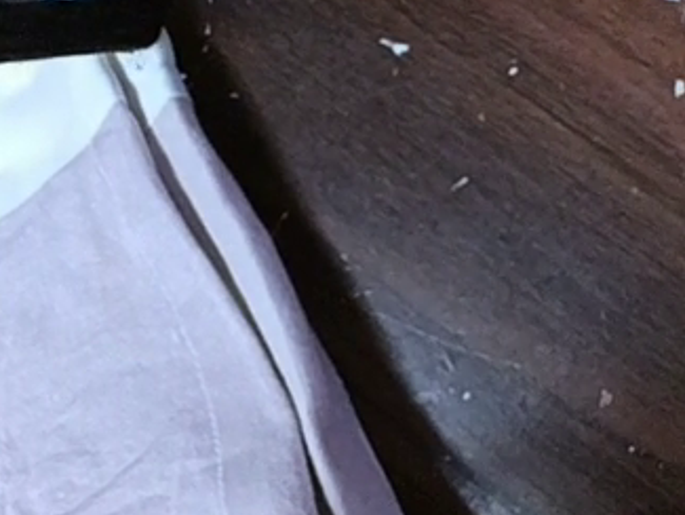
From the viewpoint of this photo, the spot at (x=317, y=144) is 0.127 meters away.
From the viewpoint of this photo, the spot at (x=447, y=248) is 0.114 meters away.
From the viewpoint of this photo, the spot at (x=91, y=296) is 0.147 meters away.
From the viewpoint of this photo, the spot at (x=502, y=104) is 0.110 meters away.
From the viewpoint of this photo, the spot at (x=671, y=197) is 0.097 meters away.
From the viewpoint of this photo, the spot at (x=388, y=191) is 0.119 meters away.
